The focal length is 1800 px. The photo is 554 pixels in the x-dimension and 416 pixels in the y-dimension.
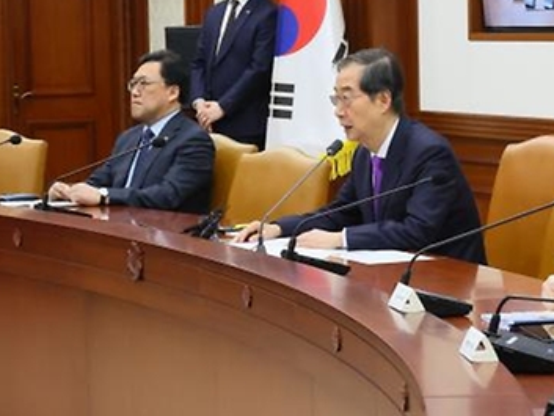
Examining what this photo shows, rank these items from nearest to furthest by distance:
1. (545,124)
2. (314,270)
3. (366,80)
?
(314,270)
(366,80)
(545,124)

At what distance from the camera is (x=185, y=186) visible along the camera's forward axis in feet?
19.2

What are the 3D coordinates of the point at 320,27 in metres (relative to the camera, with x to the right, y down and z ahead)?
(0.18, -0.75, 7.45)

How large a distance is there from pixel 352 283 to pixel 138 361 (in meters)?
1.04

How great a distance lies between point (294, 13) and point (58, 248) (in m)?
2.66

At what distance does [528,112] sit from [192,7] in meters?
2.81

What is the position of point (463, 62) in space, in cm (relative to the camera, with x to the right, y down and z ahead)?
(77, -60, 737)

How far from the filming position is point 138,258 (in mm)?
4758

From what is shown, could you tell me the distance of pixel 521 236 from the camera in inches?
195

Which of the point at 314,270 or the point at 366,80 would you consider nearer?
the point at 314,270

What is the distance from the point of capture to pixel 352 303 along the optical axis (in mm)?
3728

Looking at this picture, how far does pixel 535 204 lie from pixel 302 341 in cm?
118

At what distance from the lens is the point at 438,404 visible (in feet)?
9.13

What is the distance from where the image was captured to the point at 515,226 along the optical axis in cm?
498

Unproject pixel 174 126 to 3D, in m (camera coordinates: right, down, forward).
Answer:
(-0.33, -0.27, 5.96)

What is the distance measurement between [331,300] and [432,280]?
1.35 feet

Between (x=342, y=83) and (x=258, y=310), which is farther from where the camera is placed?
(x=342, y=83)

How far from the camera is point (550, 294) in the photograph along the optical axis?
379 centimetres

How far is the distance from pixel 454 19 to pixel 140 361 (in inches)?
119

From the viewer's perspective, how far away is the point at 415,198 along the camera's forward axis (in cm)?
500

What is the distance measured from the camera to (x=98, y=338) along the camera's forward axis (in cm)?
505

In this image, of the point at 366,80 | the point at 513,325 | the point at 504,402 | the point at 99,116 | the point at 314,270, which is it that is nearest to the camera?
the point at 504,402

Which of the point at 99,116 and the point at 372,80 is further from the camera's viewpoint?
the point at 99,116
